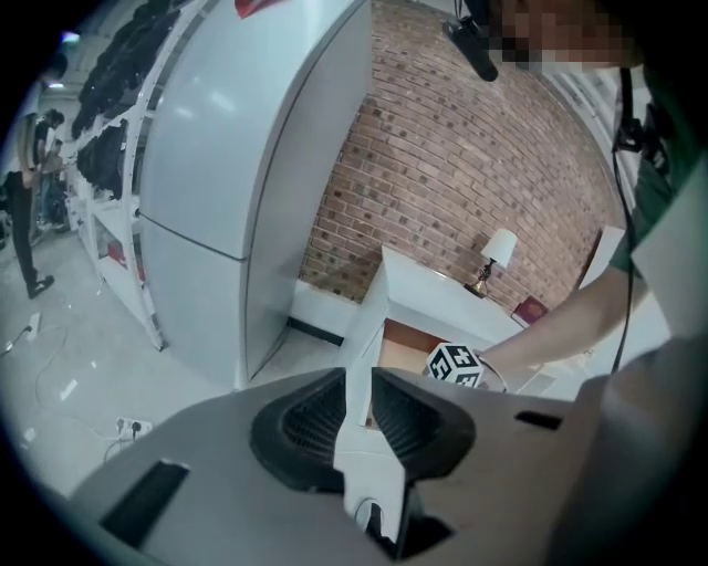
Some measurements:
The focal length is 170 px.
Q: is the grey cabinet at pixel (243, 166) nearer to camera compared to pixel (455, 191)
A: yes
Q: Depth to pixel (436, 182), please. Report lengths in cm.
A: roughly 73.2 cm
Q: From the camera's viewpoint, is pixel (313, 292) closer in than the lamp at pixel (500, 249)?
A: no
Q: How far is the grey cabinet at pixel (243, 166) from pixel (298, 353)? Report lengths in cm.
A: roughly 96.7 cm
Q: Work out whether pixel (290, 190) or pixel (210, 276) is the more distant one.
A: pixel (290, 190)
